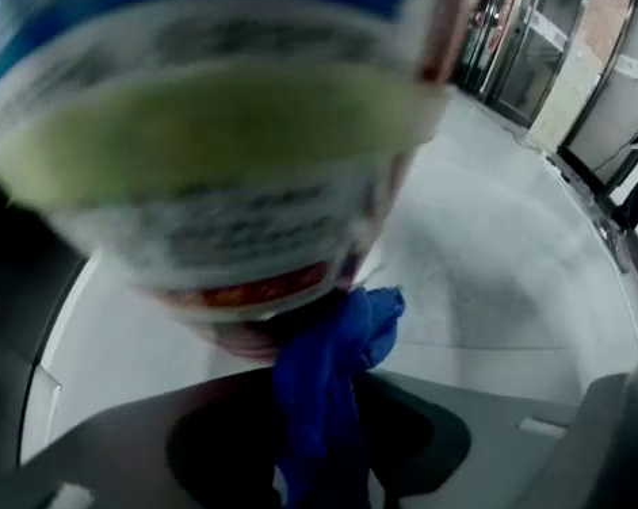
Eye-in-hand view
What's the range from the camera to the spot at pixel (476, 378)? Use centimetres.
16 cm
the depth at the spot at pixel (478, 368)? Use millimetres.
165 mm
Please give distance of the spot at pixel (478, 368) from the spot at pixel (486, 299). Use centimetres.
10 cm
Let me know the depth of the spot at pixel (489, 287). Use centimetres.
23 cm
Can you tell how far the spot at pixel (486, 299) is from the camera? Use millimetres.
221 mm
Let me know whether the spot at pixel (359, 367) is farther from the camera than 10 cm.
No
